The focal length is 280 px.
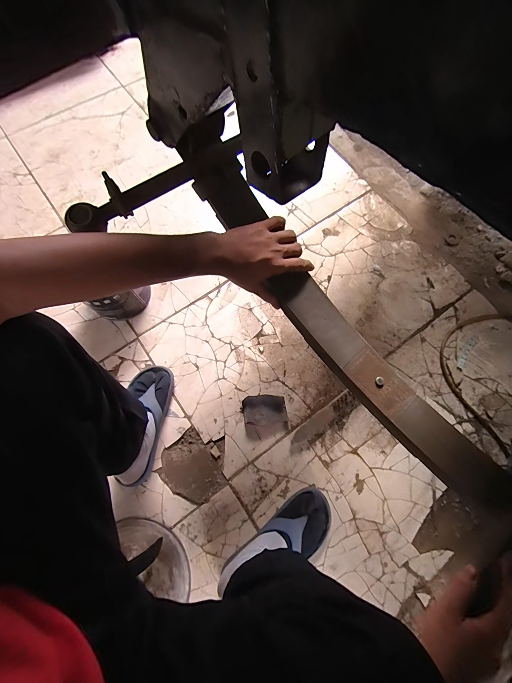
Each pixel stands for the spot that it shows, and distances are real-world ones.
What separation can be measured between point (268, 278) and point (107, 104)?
88.0 centimetres

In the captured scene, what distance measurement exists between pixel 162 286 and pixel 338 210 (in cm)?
53.1

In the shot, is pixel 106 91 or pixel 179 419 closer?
pixel 179 419

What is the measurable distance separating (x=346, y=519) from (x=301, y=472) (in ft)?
0.423

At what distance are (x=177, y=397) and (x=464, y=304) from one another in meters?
0.755

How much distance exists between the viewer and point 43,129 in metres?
0.793

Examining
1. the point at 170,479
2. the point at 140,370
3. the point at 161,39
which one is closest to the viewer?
the point at 161,39

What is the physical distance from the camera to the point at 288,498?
0.597 m

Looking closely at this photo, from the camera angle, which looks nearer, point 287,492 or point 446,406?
point 287,492

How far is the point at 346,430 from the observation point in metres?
0.650

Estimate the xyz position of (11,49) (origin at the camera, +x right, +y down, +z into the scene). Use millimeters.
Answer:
(-167, -200, 193)

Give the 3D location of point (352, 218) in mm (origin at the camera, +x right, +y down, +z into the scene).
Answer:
(272, -346, 793)

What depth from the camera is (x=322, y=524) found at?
55.6 cm

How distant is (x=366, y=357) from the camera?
437 millimetres

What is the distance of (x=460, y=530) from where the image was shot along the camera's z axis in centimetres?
59.8

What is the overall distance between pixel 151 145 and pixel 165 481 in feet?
3.012

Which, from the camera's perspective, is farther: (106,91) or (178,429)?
(106,91)

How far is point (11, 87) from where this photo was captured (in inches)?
9.31

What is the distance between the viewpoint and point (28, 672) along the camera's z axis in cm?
20.7

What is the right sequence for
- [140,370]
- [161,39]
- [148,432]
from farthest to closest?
1. [140,370]
2. [148,432]
3. [161,39]

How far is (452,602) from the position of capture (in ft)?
0.998

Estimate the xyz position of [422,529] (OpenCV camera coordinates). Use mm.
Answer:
(355, 400, 600)

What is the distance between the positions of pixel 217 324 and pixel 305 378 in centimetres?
25.8
